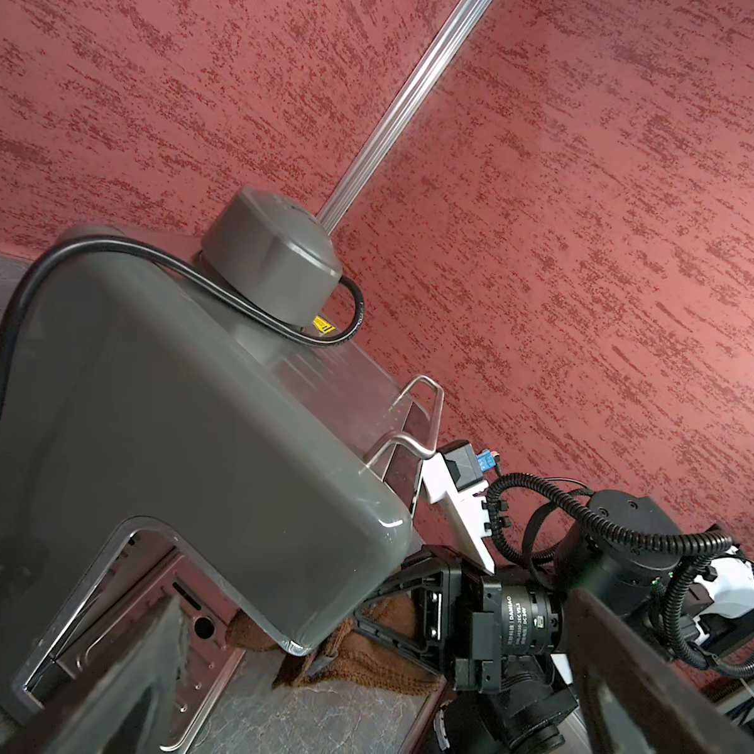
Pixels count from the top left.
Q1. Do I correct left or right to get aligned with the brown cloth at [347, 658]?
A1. Left.

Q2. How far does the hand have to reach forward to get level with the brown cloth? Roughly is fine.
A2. 0.12 m.

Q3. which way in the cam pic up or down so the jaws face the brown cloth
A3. Down.

